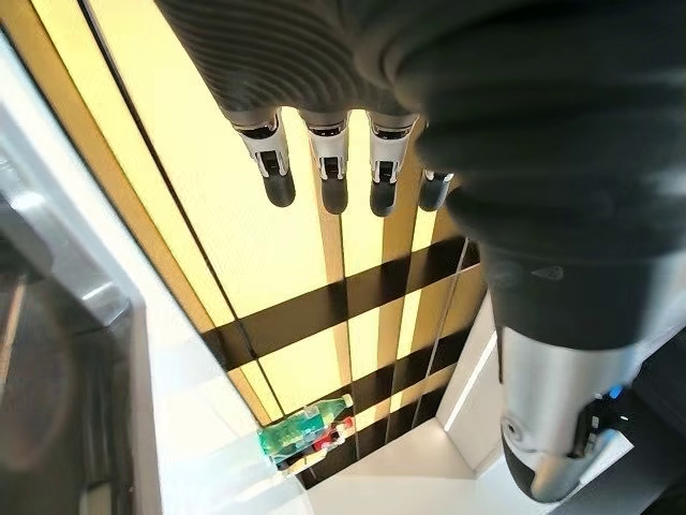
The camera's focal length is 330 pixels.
Input: In this picture, how far from the camera is the point at (124, 293)? Roughly is fine.
Output: approximately 0.34 m
Input: What's the distance to the point at (144, 413) from the camera position? Roughly is fine.
Output: approximately 0.30 m
Input: What's the distance from my viewpoint to the point at (534, 366)? Roughly is fine.
Output: approximately 0.07 m
Input: The point at (124, 293) to the point at (55, 491), how far? Roughly is fine.
Output: approximately 0.17 m
